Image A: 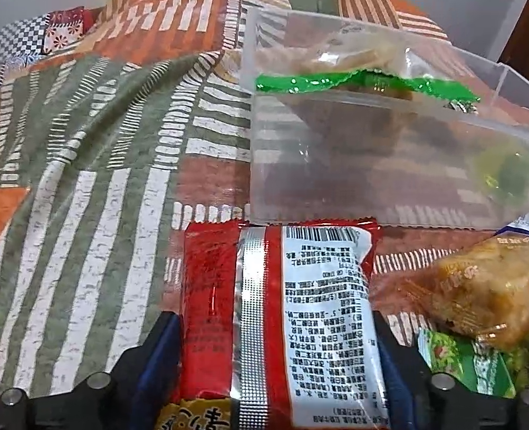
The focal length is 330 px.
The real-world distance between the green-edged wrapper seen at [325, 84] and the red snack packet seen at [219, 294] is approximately 3 in.
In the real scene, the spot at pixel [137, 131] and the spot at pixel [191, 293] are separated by 5 in, point to point.
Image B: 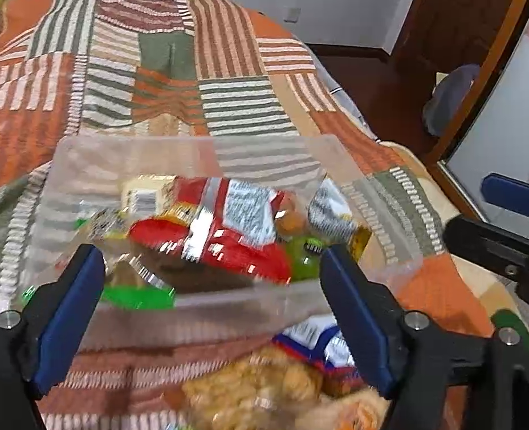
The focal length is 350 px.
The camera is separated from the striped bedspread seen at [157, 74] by 20 in.
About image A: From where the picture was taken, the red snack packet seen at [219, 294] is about 4 in away.
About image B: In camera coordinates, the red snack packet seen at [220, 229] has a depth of 8 in.
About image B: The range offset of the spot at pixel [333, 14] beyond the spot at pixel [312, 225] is 59 in.
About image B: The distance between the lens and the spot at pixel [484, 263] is 5 in.
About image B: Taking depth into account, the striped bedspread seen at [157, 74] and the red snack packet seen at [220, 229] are 16 in apart.
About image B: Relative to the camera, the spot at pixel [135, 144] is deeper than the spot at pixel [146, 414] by 3 in.
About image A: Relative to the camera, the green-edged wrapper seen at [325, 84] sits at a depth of 4 in.
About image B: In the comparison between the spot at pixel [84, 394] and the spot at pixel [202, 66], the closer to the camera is the spot at pixel [84, 394].
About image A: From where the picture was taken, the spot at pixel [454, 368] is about 4 in away.
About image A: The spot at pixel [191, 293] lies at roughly 4 in from the camera.
